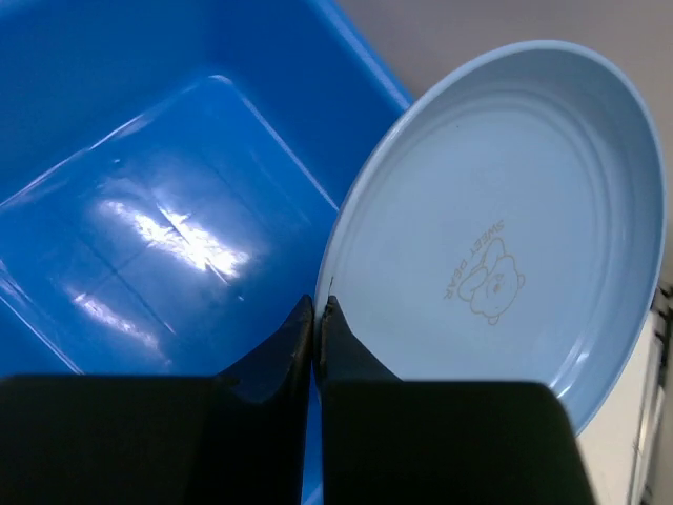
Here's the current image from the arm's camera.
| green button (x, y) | not found |
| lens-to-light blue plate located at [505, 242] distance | 18 centimeters |
